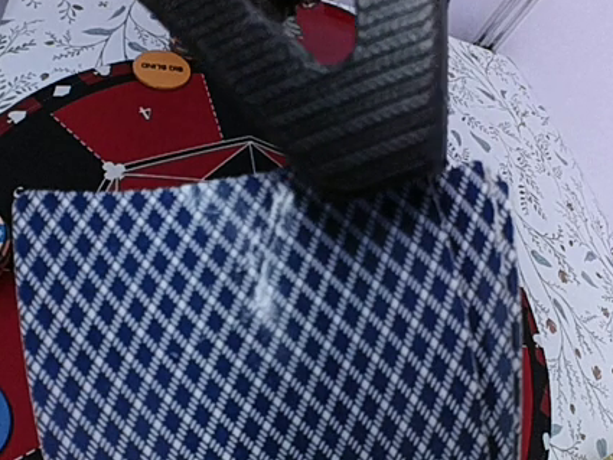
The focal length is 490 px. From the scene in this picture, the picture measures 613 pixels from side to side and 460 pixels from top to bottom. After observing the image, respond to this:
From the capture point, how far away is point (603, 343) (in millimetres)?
433

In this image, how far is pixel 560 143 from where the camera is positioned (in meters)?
0.628

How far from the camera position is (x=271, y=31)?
0.054 m

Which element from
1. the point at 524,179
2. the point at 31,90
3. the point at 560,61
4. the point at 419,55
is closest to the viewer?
the point at 419,55

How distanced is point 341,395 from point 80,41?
0.414 metres

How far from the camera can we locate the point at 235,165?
14.09 inches

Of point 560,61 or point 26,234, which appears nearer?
point 26,234

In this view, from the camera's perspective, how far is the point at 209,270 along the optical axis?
2.30 inches

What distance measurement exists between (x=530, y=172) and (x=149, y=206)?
0.560m

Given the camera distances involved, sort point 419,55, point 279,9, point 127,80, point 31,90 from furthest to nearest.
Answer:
point 127,80
point 31,90
point 279,9
point 419,55

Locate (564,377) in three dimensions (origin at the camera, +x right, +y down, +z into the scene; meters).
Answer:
(0.232, 0.128, 0.384)

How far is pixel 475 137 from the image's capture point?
524 millimetres

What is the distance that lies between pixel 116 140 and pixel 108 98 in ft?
0.141

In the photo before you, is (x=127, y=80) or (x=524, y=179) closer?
(x=127, y=80)

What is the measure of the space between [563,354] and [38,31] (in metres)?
0.547

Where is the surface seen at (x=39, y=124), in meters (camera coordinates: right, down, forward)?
(-0.187, -0.077, 0.307)

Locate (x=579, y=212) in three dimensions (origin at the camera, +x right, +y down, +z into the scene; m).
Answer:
(0.337, -0.026, 0.546)

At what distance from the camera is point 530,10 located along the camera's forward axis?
26.73 inches

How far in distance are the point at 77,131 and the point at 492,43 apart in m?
0.678

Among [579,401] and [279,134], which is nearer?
[279,134]

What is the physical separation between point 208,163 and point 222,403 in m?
0.309

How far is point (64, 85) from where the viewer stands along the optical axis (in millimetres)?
333

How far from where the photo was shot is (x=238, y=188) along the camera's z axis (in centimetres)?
6.1
